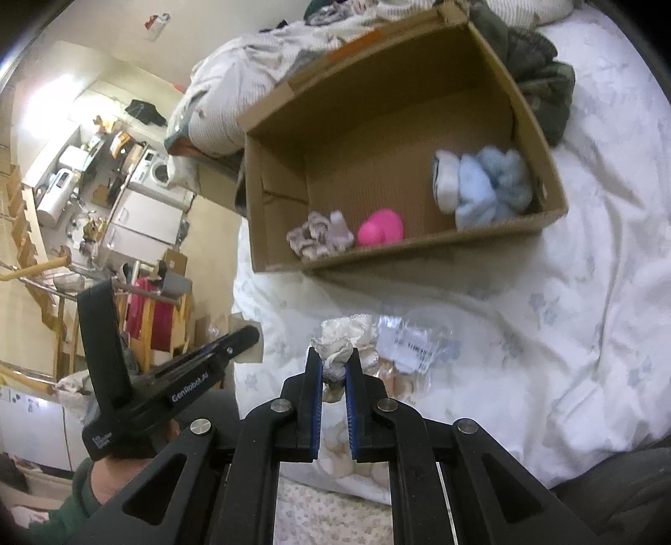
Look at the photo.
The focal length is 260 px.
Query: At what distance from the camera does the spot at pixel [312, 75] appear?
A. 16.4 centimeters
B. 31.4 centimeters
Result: B
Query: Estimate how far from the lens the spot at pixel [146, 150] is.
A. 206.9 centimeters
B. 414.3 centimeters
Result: A
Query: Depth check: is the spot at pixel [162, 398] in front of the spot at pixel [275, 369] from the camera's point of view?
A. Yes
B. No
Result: A
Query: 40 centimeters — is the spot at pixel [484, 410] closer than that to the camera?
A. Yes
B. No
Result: A
